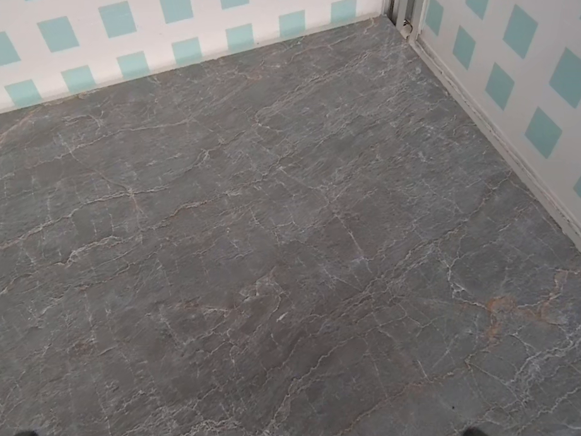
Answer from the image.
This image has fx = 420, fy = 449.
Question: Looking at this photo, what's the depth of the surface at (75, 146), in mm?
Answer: 364

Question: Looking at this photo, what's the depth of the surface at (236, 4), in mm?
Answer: 442

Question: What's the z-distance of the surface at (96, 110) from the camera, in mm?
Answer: 390

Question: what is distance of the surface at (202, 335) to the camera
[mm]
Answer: 262

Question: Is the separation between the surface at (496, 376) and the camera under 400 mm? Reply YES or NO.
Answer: YES.

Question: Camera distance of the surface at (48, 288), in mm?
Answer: 283

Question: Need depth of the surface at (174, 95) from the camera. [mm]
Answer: 398

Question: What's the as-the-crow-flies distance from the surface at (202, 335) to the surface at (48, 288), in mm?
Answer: 119

